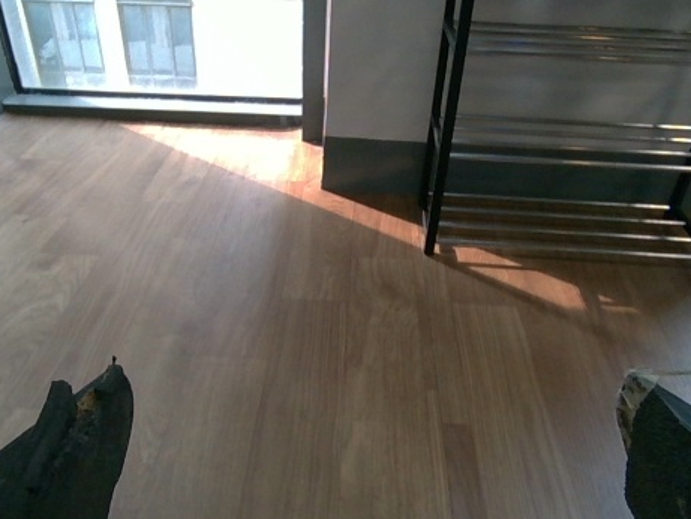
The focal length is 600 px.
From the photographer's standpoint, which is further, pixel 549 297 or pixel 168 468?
pixel 549 297

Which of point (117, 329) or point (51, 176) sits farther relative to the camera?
point (51, 176)

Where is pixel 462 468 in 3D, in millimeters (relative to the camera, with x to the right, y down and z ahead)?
(135, 243, 700)

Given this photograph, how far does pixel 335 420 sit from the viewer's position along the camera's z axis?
0.750 metres

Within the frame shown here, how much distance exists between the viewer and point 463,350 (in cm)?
86.2

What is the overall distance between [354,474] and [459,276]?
435 millimetres

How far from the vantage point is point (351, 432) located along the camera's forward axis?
2.416ft

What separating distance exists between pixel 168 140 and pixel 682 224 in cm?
113.4

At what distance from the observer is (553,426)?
2.480ft

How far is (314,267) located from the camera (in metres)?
1.025

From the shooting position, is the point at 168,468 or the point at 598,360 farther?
the point at 598,360

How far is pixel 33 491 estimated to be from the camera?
0.071 metres

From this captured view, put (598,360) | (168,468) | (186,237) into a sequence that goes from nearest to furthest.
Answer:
(168,468) → (598,360) → (186,237)

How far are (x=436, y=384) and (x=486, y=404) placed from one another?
0.068 meters

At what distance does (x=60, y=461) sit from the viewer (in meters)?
0.075

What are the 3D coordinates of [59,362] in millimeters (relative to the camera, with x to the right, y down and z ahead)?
(-397, 143, 808)

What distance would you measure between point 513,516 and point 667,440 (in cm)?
63.2

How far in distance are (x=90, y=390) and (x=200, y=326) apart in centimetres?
81.8

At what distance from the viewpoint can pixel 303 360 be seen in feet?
2.728

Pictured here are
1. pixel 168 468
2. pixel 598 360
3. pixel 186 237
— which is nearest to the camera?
pixel 168 468

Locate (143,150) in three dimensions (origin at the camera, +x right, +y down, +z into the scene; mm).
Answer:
(-483, -259, 1403)

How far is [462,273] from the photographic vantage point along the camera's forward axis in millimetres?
1027

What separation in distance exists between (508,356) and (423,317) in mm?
139
